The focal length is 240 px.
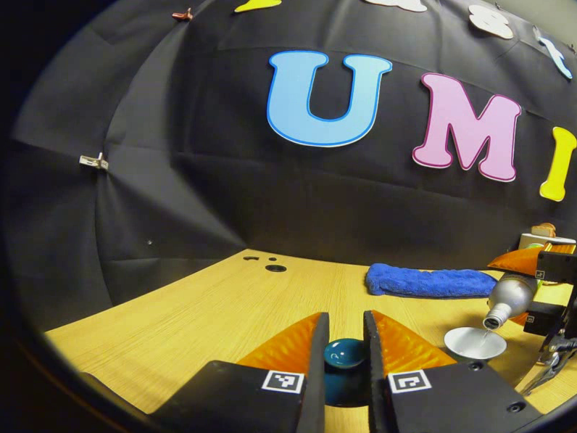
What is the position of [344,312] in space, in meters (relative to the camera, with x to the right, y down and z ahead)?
(0.088, 0.193, 0.372)

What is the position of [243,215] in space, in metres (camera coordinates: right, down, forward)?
(-0.140, -0.002, 0.719)

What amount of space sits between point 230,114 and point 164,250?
1.677 ft

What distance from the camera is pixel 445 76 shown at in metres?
0.471

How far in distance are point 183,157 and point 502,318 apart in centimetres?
81.9

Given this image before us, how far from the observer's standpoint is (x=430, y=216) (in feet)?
1.943

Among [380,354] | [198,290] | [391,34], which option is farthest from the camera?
[391,34]

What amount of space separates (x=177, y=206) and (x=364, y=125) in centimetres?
61.4

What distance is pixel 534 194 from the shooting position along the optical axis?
46.6 centimetres

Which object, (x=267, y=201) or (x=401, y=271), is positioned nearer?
(x=401, y=271)

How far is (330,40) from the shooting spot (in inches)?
20.29

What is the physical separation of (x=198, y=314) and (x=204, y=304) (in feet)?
0.118

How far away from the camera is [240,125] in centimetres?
61.4

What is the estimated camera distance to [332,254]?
2.292ft

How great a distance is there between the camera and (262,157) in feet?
2.093

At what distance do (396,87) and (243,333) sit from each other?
73.9cm

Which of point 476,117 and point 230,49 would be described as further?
point 230,49

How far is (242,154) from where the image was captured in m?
0.641

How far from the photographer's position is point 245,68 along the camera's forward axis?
0.566m

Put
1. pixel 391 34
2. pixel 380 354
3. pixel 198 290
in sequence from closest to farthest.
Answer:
pixel 380 354, pixel 198 290, pixel 391 34

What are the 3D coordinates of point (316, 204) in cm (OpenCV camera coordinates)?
(7.8, -3.9, 66.1)

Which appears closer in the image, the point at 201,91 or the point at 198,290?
the point at 198,290

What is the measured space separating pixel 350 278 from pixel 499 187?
57.9 cm
